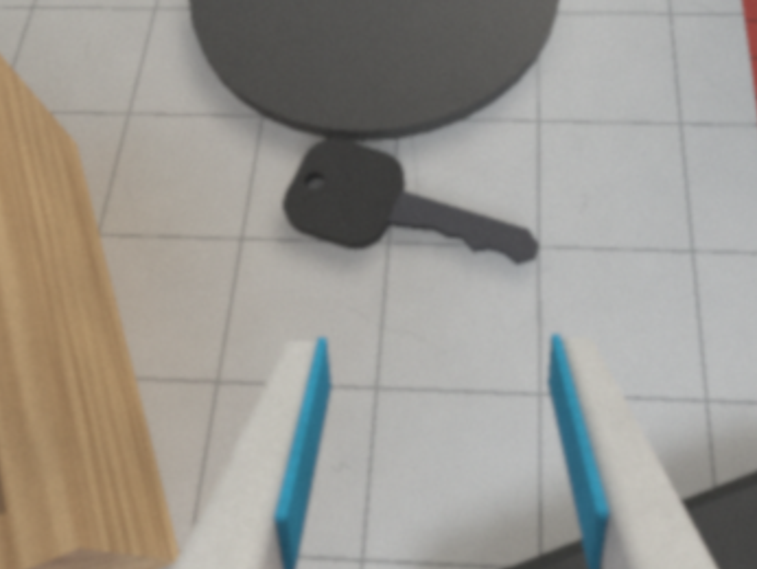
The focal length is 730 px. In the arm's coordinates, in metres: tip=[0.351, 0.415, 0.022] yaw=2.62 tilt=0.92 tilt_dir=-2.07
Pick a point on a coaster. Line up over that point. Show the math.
Coaster: at (375, 1)
Where the gripper would land, going straight down: (445, 414)
Offset right in the image: about -0.014 m
Offset up in the image: about 0.094 m
Image right, in the arm's axes = (cos(yaw), sin(yaw)) = (cos(2.62), sin(2.62)) = (-0.867, 0.498)
Image up, in the arm's axes = (-sin(yaw), cos(yaw)) = (-0.498, -0.867)
Move = offset right * image right + offset up * image up = -0.014 * (-0.867, 0.498) + 0.094 * (-0.498, -0.867) = (-0.035, -0.088) m
Goal = tip + move = (0.351, 0.415) + (-0.035, -0.088) = (0.316, 0.327) m
Length of the move = sqrt((-0.035)^2 + (-0.088)^2) = 0.095 m
Lined up before the move (within 0.02 m)? 0.095 >= 0.02, so no
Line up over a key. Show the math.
Key: at (383, 202)
Where the gripper would land, going straight down: (445, 414)
Offset right in the image: about -0.011 m
Offset up in the image: about 0.042 m
Image right, in the arm's axes = (cos(yaw), sin(yaw)) = (cos(2.62), sin(2.62)) = (-0.867, 0.498)
Image up, in the arm's axes = (-sin(yaw), cos(yaw)) = (-0.498, -0.867)
Move = offset right * image right + offset up * image up = -0.011 * (-0.867, 0.498) + 0.042 * (-0.498, -0.867) = (-0.011, -0.042) m
Goal = tip + move = (0.351, 0.415) + (-0.011, -0.042) = (0.340, 0.373) m
Length of the move = sqrt((-0.011)^2 + (-0.042)^2) = 0.043 m
Lined up before the move (within 0.02 m)? 0.043 >= 0.02, so no
